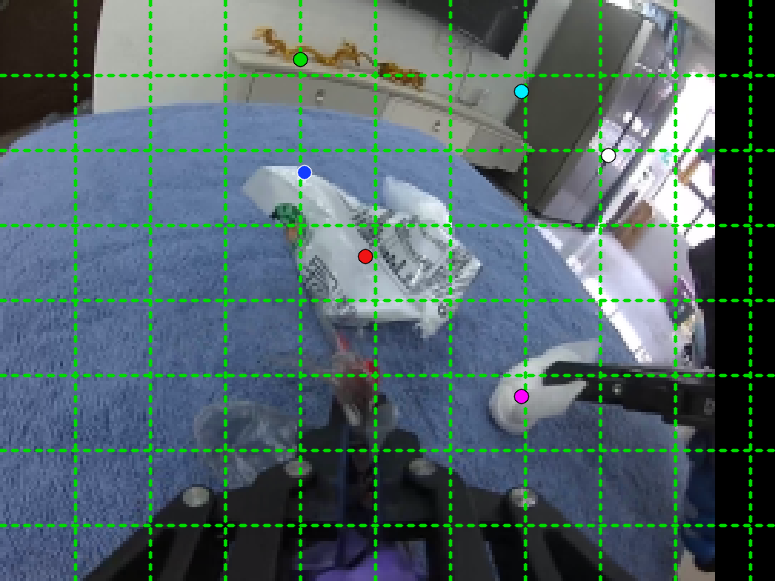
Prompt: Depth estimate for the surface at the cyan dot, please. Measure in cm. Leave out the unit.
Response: 176.2

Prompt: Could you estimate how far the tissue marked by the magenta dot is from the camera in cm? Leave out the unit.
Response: 13.8

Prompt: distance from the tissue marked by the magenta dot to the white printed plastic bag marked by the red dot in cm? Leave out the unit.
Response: 10.0

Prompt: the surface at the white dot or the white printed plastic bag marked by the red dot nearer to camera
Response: white printed plastic bag marked by the red dot

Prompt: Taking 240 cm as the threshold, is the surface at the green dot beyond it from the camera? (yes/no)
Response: no

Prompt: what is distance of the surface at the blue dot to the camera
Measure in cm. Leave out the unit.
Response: 14.9

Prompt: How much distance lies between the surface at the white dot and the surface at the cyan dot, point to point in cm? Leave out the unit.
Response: 73.7

